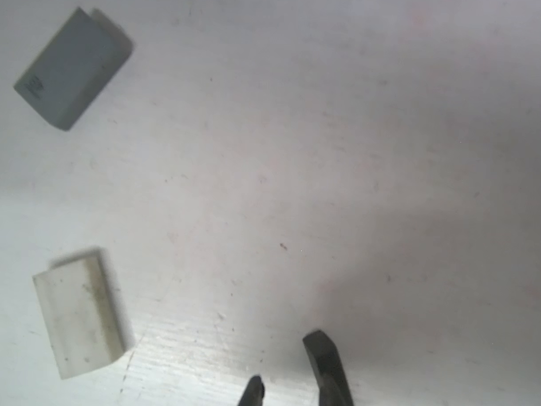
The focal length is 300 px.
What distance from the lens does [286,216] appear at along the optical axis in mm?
135

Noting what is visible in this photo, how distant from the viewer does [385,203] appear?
0.433 ft

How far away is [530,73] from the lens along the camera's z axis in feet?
0.430

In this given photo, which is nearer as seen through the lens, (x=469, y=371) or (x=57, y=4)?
(x=469, y=371)

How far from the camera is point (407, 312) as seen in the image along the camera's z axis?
12.9 centimetres

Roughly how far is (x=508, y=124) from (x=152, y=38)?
16.5cm

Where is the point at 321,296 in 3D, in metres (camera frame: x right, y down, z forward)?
(0.024, 0.040, 0.132)

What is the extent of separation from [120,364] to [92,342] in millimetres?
17

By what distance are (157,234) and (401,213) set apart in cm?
11.1

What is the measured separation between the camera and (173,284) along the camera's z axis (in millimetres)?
137

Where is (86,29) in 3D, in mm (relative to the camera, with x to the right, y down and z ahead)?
(-79, -69, 138)

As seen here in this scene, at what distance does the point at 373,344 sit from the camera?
12.9cm

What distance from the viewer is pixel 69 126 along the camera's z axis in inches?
5.65

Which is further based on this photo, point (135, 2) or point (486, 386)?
point (135, 2)

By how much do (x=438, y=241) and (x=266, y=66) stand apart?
0.350ft

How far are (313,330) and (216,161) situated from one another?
84 millimetres

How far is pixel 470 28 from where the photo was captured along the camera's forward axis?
0.441ft

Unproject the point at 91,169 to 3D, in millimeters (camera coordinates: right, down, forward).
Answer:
(-82, -14, 143)

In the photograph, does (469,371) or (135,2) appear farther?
(135,2)

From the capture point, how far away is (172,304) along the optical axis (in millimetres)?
137
